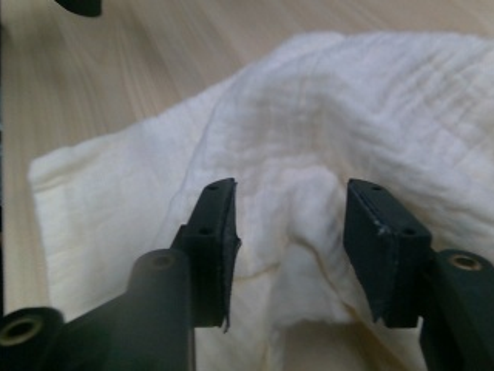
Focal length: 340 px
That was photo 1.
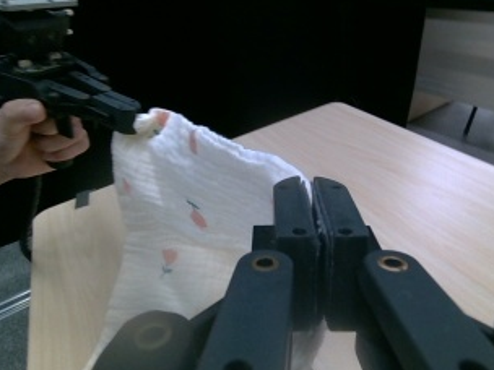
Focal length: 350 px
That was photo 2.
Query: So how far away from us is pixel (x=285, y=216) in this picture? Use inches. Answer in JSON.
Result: {"result_in": 3.2}
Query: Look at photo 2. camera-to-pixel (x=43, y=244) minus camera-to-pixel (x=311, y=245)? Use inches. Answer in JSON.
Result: {"result_in": 17.3}
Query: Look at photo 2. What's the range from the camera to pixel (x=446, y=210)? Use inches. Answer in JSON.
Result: {"result_in": 16.3}
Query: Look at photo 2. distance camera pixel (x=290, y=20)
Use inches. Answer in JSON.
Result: {"result_in": 52.9}
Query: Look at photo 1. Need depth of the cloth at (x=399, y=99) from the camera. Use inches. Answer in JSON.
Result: {"result_in": 4.3}
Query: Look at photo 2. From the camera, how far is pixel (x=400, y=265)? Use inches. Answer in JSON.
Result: {"result_in": 2.6}
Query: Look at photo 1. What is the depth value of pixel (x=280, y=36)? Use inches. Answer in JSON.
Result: {"result_in": 7.7}
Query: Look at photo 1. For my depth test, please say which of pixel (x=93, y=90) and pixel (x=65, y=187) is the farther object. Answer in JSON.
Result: {"result": "pixel (x=93, y=90)"}
